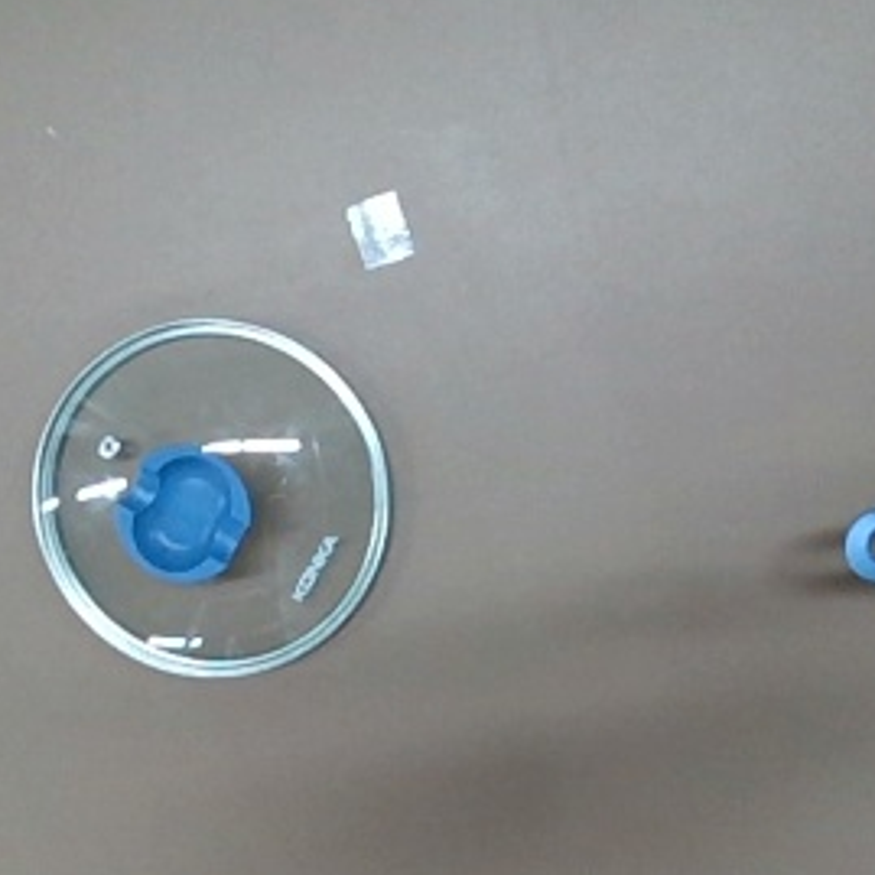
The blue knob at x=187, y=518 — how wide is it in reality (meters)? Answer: 0.055 meters
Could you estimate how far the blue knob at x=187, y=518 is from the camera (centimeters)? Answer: 55.9 centimeters
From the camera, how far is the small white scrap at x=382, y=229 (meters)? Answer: 0.583 meters
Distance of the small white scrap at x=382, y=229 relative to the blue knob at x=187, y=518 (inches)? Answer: 6.3 inches
